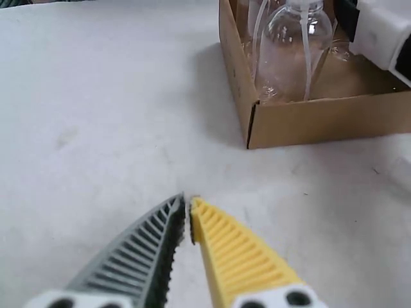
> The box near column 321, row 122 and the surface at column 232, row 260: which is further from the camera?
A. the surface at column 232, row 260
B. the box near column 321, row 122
B. the box near column 321, row 122
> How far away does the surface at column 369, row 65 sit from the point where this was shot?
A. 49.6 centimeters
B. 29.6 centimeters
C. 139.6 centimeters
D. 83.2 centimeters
B. 29.6 centimeters
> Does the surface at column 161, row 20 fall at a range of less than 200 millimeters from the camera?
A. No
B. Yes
A. No
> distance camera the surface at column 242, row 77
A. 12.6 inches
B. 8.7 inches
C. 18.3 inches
B. 8.7 inches
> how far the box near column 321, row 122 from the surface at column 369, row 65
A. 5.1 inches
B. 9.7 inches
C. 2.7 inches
A. 5.1 inches
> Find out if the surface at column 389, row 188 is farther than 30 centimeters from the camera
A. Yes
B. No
B. No
